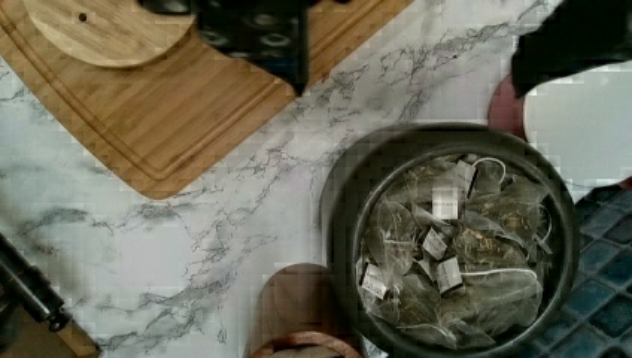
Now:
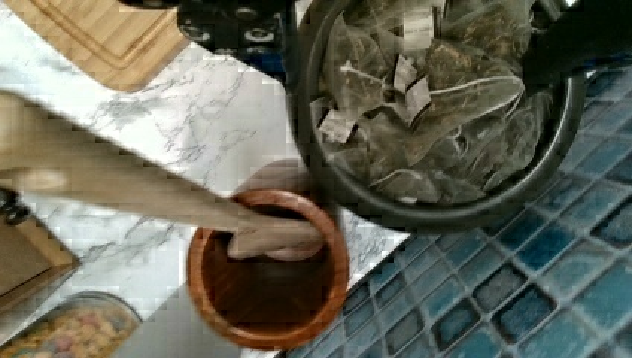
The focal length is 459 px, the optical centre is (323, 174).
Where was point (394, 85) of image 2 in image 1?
[423, 246]
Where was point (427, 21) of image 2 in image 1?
[452, 199]
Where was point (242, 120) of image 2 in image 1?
[265, 226]
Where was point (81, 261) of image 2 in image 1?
[101, 349]
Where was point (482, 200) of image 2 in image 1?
[494, 346]
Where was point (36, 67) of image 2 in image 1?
[73, 169]
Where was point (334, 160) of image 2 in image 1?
[371, 310]
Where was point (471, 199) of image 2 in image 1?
[484, 344]
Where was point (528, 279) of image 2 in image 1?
out of view
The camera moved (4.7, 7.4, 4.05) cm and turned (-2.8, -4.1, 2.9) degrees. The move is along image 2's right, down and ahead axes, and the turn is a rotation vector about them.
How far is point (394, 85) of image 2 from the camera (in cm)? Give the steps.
Match in image 1: (423, 246)
Lens distortion: small
Corrected for the turn = (423, 246) rotated by (2.8, 4.1, -2.9) degrees = (460, 218)
Parallax in y = 218 − 85 = 133 px
Pixels from centre = 218 − 174 = 44 px
Depth = (focal length × move down − pixels from centre × move ahead) ÷ parallax = (459 × 7.4 − 44 × 4.05) ÷ 133 = (3396.6 − 178.2) ÷ 133 = 3218.4 ÷ 133 = 24.2 cm
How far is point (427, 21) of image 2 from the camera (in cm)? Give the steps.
Match in image 1: (452, 199)
Lens distortion: small
Corrected for the turn = (452, 199) rotated by (2.8, 4.1, -2.9) degrees = (489, 169)
Parallax in y = 169 − 21 = 148 px
Pixels from centre = 169 − 174 = -5 px
Depth = (focal length × move down − pixels from centre × move ahead) ÷ parallax = (459 × 7.4 − (-5) × 4.05) ÷ 148 = (3396.6 − (-20.25)) ÷ 148 = 3416.85 ÷ 148 = 23.1 cm
